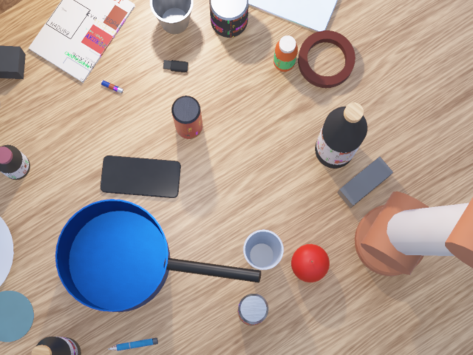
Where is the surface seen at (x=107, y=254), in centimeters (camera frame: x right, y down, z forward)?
(-24.4, 14.6, 180.0)

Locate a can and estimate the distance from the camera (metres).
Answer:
(228, 16), 1.773 metres

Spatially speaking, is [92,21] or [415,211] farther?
[92,21]

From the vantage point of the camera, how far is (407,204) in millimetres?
1645

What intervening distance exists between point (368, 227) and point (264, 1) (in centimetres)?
49.1

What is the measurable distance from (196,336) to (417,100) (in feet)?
2.05

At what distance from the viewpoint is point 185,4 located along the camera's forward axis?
184.9 cm

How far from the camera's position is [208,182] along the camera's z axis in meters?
1.83

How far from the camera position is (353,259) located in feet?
5.92

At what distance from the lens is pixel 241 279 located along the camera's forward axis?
5.457 feet

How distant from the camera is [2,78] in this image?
1.86 metres

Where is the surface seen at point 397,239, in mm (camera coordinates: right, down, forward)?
(268, 103, 1592)

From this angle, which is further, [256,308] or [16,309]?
[16,309]

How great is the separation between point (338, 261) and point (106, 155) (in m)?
0.49

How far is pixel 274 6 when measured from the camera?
1.88 m

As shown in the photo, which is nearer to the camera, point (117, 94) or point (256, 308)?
point (256, 308)

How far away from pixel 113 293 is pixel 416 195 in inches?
23.82

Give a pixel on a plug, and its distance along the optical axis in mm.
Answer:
[176,66], 1856 mm

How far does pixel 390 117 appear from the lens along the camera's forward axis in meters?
1.85
